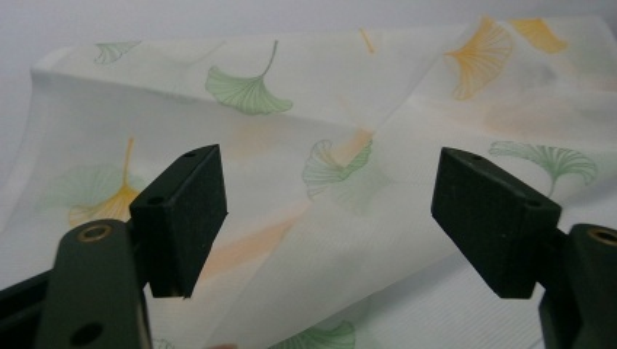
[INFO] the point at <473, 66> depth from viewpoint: 21.0 cm
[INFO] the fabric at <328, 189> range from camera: 17.9 cm
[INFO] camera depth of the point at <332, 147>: 19.7 cm
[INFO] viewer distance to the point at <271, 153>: 19.2 cm
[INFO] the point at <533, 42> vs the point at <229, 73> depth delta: 4.1 cm
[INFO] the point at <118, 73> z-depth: 19.9 cm
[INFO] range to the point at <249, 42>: 21.1 cm
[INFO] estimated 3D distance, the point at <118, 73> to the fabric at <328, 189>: 15.1 cm
